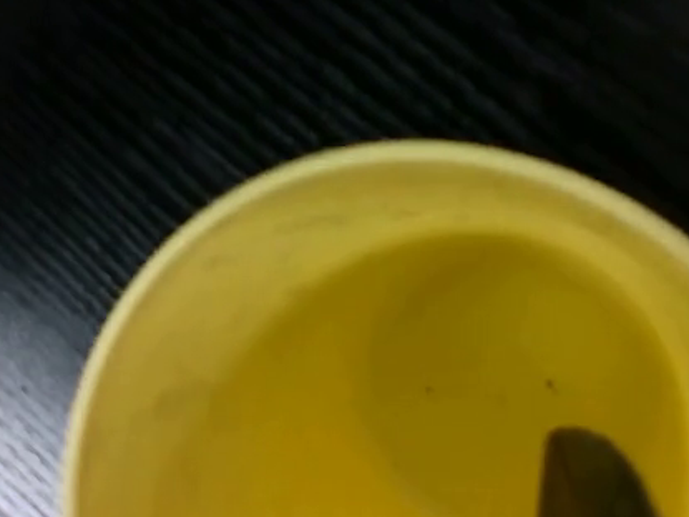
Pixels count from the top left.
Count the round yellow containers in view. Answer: One
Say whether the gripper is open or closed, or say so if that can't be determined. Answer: Can't be determined
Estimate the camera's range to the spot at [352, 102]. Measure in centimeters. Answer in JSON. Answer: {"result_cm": 21.1}
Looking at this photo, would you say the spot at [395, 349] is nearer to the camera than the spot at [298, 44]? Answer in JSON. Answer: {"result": true}
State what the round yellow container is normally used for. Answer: It is normally used for holding things such as food or drink.
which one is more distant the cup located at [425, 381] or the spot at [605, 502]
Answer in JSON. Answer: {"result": "cup located at [425, 381]"}
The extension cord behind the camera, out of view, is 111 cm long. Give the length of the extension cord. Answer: 111 cm
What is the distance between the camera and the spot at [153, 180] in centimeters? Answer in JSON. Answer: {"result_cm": 22.3}
